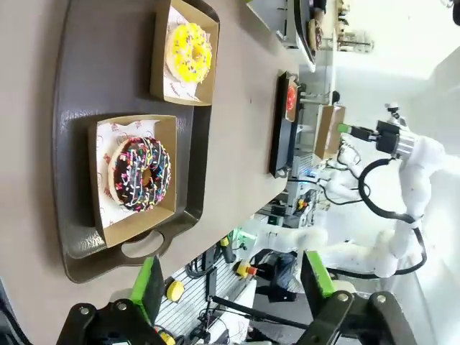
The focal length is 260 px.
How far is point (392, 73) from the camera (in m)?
3.791
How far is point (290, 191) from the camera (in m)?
2.600
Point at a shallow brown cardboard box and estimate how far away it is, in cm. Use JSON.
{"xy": [138, 223], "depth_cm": 33.4}
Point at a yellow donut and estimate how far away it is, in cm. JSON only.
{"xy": [189, 54], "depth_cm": 33.4}
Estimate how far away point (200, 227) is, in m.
0.540
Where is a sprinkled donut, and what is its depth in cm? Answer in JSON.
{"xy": [139, 167], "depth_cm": 28.8}
